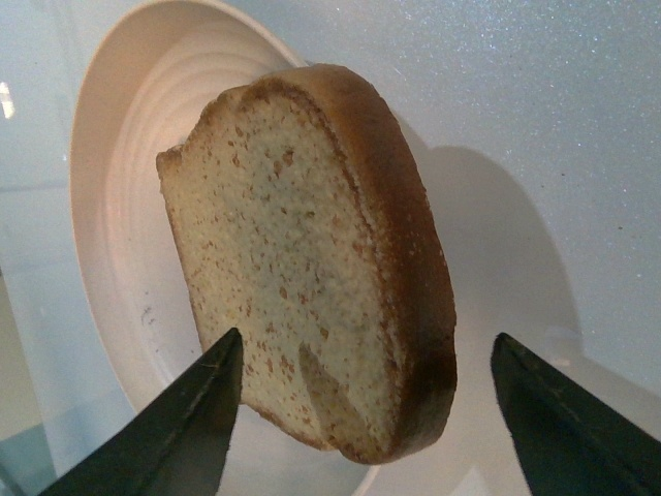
Tell me the horizontal and vertical moves to align the end effector with the plate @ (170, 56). (in millimeters)
Left 76 millimeters; up 55 millimeters
Which direction and how far sideways to align the fingertips with the bread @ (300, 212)? (in millimeters)
Left 15 millimeters
Along the tool's pointing axis, how far past the tip is the plate? (in millimeters)
116 millimeters
Along the viewing direction, how far away is the bread? (in millimeters)
97 millimeters
Gripper vs the bread in the camera picture: move up or move down to point straight at it?
Up
